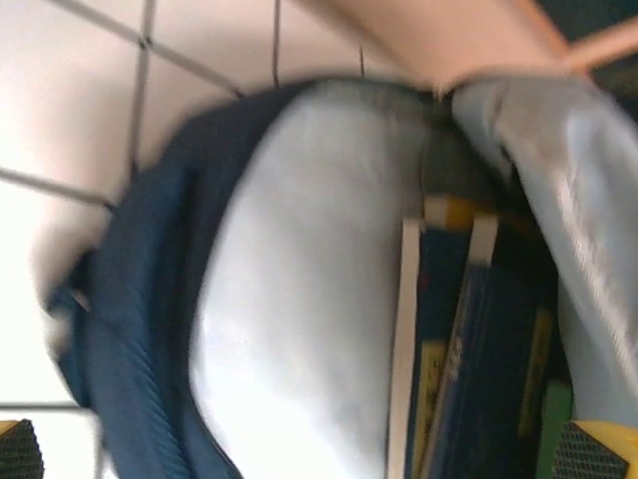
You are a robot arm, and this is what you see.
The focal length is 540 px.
What's the depth of the point at <75, 422> in this frame, in cm? Answer in JSON.
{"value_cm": 23.3}
Taking depth into account, what's the distance between the point at <608, 161> and the point at <175, 295>, in cm? Answer in JSON.
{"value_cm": 17.3}
What's the distance to the point at <135, 274> from the camera position, in cm? Answer in JSON.
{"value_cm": 21.0}
Work out how far the point at <75, 422> is from the point at <135, 274>. In cm, please. Answer in JSON.
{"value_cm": 8.2}
Assess if the point at <199, 314> is at a larger distance from the camera than the point at <122, 168>. Answer in JSON.
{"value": false}
